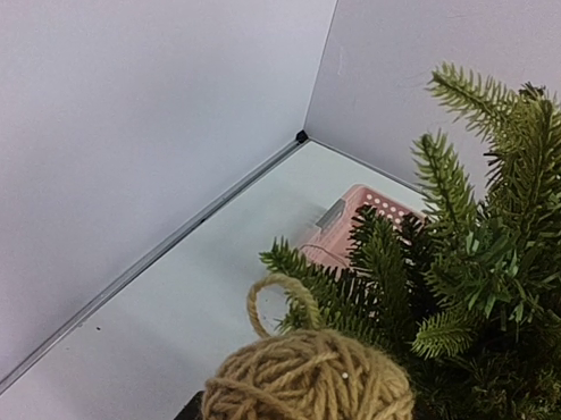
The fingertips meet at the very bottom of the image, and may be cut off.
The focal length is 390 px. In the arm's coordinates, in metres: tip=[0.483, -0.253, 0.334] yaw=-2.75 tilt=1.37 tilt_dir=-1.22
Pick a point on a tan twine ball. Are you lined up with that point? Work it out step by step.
Tan twine ball: at (309, 410)
Where the gripper would land if lowered vertically: (308, 411)
Gap right in the picture ≈ -0.005 m
Gap up in the picture ≈ -0.011 m
Picture right, in the arm's axes = (cos(yaw), sin(yaw)) = (cos(-2.75), sin(-2.75)) = (-0.924, -0.382)
Picture up, in the arm's axes = (-sin(yaw), cos(yaw)) = (0.382, -0.924)
Move = gap right × picture right + gap up × picture up = -0.005 × (-0.924, -0.382) + (-0.011) × (0.382, -0.924) = (0.000, 0.012) m
Goal = tip + move = (0.483, -0.253) + (0.000, 0.012) = (0.483, -0.241) m
Length of the move = √(0.000² + 0.012²) = 0.012 m
Lined up (within 0.02 m)? 0.012 < 0.02, so yes
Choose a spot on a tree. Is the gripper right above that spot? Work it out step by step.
Tree: at (497, 296)
Where the gripper would land if lowered vertically: (308, 411)
Gap right in the picture ≈ 0.060 m
Gap up in the picture ≈ 0.033 m
Picture right, in the arm's axes = (cos(yaw), sin(yaw)) = (cos(-2.75), sin(-2.75)) = (-0.924, -0.382)
Picture up, in the arm's axes = (-sin(yaw), cos(yaw)) = (0.382, -0.924)
Move = gap right × picture right + gap up × picture up = 0.060 × (-0.924, -0.382) + 0.033 × (0.382, -0.924) = (-0.043, -0.053) m
Goal = tip + move = (0.483, -0.253) + (-0.043, -0.053) = (0.440, -0.306) m
Length of the move = √((-0.043)² + (-0.053)²) = 0.068 m
Lined up (within 0.02 m)? 0.068 ≥ 0.02, so no
